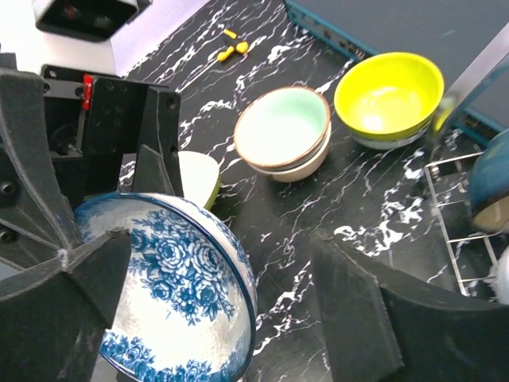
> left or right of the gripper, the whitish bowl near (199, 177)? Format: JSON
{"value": "left"}
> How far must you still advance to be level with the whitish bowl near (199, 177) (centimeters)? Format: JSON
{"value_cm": 24.1}
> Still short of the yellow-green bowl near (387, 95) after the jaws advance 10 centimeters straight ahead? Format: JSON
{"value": true}
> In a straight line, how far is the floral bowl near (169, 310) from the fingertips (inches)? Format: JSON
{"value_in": 3.7}
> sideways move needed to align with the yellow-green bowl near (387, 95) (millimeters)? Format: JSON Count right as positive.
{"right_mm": 200}
